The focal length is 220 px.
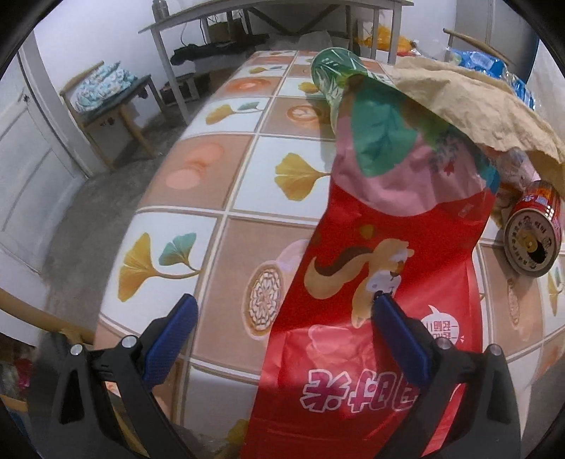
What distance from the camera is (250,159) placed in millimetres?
170

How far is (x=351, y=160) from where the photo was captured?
8.1 centimetres

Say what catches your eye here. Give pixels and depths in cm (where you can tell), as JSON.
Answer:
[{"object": "red can", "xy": [533, 236]}, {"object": "red snack bag", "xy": [381, 282], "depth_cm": 10.5}, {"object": "chair", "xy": [113, 95]}, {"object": "tiled table", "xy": [198, 183], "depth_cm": 15.9}]

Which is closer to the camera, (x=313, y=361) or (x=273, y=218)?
(x=313, y=361)

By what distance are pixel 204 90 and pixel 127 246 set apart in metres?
1.73

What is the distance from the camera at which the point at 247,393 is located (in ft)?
0.29

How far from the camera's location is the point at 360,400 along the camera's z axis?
8.1 centimetres

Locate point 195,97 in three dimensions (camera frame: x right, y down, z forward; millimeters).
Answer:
(-664, -1064, 1308)

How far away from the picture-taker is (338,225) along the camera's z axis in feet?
0.29

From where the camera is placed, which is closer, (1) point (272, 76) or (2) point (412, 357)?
(2) point (412, 357)

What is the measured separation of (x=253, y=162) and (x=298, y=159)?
3.7 cm

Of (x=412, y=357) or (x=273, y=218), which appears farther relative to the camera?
(x=273, y=218)

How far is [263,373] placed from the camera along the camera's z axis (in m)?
0.09

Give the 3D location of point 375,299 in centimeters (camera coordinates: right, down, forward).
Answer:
(4.9, 3.3, 10.5)

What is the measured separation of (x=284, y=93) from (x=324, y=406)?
32.0 centimetres

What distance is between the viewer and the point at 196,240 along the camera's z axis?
0.434 ft

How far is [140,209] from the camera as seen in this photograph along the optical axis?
6.03 inches

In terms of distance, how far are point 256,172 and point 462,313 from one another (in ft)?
0.59
